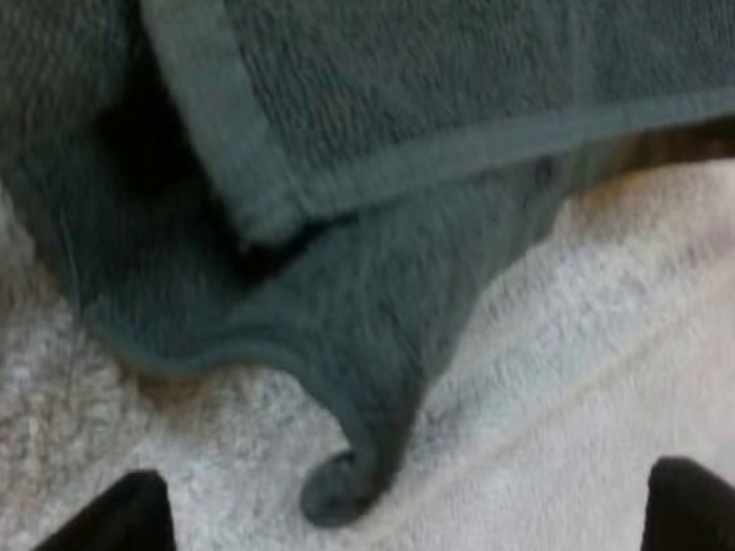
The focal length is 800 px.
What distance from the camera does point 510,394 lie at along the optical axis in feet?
0.789

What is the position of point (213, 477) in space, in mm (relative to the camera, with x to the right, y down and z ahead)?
(-32, 42, 168)

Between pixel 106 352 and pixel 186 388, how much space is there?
0.019 m

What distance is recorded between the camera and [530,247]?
23.2 cm

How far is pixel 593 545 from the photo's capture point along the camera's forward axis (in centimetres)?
28.4

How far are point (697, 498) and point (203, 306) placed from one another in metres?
0.099

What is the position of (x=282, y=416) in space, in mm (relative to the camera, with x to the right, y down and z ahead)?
(-19, 32, 180)

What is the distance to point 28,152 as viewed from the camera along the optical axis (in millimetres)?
135

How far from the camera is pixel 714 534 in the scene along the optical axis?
0.080m

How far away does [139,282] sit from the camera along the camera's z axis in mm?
152

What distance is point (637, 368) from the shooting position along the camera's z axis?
296mm

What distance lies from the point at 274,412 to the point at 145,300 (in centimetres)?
4.2

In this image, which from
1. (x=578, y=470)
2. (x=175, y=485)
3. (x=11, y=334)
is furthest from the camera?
(x=578, y=470)

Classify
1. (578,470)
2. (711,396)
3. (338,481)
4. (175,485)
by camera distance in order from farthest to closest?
(711,396)
(578,470)
(338,481)
(175,485)

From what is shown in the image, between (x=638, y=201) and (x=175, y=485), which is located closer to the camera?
(x=175, y=485)

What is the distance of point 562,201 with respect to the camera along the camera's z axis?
9.56 inches

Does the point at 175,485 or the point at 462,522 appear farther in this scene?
the point at 462,522

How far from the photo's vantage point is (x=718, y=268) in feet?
1.114

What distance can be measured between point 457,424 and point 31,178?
0.133 m

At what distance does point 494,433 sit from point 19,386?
14.0cm

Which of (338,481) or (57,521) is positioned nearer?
(57,521)

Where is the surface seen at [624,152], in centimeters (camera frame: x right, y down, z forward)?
(8.3, -3.9, 26.2)
